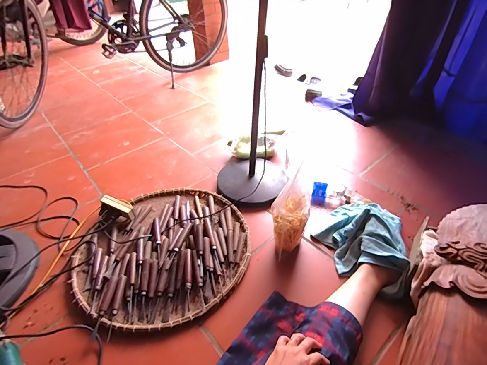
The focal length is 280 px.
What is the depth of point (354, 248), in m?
0.805
